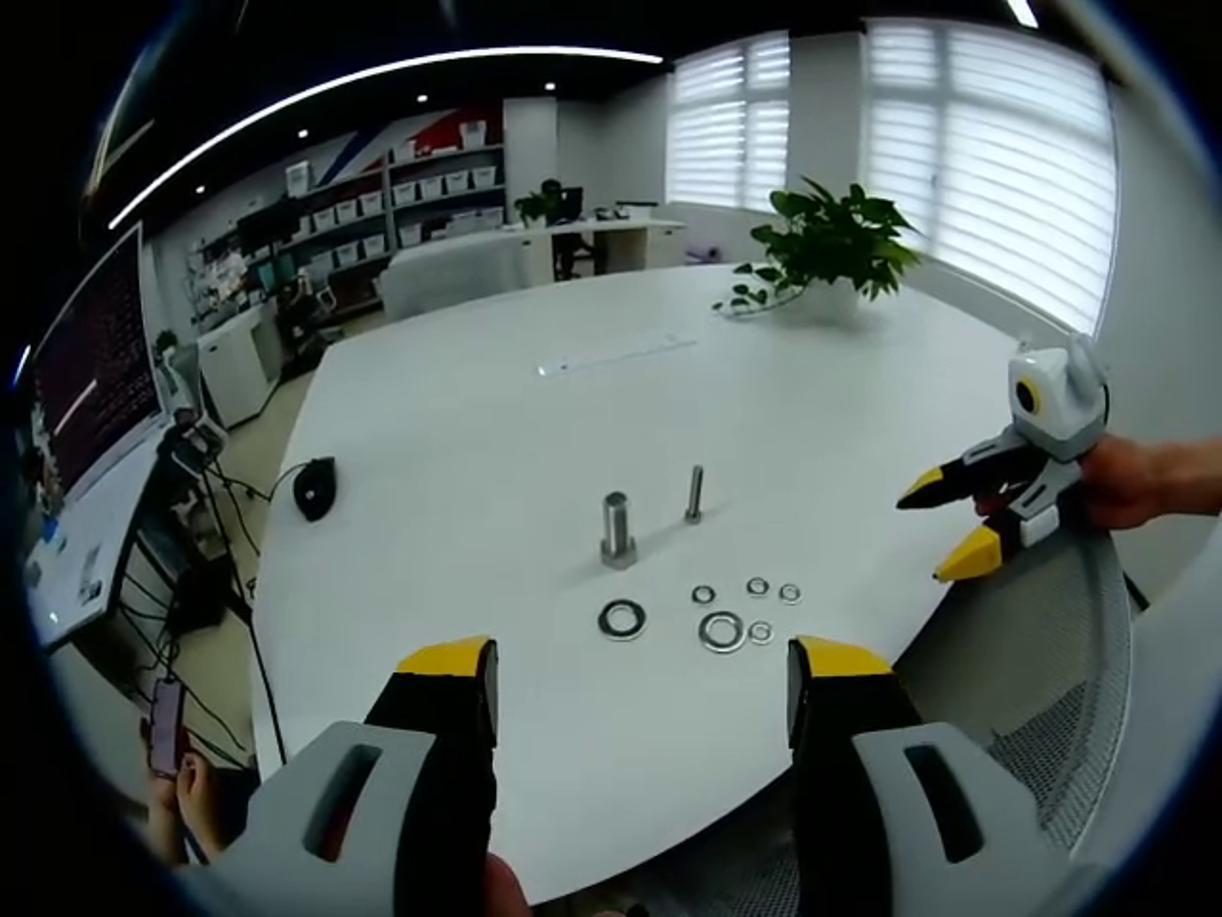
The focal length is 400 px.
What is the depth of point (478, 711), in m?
0.073
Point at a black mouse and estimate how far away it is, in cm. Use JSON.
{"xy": [314, 488], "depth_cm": 36.4}
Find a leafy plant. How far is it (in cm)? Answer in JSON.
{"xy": [825, 241], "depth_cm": 73.2}
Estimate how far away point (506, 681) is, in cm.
25.1
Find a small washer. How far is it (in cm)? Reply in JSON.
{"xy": [705, 595], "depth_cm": 31.0}
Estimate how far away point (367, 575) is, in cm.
31.4
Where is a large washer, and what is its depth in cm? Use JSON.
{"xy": [619, 616], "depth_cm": 29.7}
